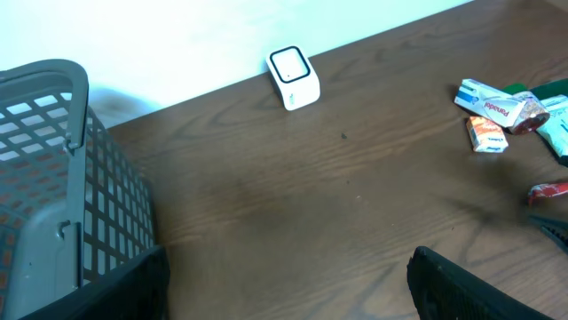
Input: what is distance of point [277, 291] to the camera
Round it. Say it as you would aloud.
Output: Eighteen inches
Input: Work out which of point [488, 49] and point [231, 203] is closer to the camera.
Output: Point [231, 203]
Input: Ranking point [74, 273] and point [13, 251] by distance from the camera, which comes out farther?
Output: Point [13, 251]
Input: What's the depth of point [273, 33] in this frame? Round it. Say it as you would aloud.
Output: Twenty-six inches
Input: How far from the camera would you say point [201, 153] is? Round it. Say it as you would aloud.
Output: Twenty-four inches
